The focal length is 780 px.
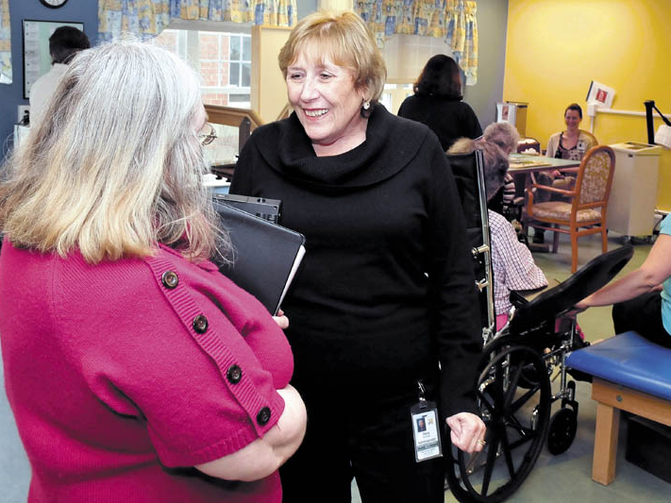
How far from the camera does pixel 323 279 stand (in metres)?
1.57

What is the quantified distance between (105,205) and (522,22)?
9235 millimetres

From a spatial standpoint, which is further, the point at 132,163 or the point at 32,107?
the point at 32,107

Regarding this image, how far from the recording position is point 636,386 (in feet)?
8.85

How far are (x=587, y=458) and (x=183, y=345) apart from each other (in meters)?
2.58

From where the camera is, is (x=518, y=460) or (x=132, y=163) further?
(x=518, y=460)

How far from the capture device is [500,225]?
303 cm

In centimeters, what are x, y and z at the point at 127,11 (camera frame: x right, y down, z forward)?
(-161, -186, 607)

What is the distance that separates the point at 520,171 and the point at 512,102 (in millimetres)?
3318

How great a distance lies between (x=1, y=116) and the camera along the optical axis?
580 centimetres

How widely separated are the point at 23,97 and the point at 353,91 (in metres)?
4.93

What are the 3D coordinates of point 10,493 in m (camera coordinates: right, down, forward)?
(-1.16, 0.86, 2.81)

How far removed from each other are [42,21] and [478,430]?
537 cm

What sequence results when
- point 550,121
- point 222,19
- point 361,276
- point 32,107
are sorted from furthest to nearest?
point 550,121
point 222,19
point 32,107
point 361,276

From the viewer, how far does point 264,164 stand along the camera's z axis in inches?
64.7

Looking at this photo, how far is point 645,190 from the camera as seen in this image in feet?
22.6

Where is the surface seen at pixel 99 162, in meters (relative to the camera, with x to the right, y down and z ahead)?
(-0.29, -0.11, 0.95)

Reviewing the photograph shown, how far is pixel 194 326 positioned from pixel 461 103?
14.0ft

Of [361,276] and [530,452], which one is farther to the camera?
[530,452]

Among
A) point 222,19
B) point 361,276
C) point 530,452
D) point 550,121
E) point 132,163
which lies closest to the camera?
point 132,163

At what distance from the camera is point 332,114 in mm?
1588

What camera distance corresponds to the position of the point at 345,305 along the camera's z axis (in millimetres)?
1565

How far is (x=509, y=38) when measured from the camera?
9.59 meters
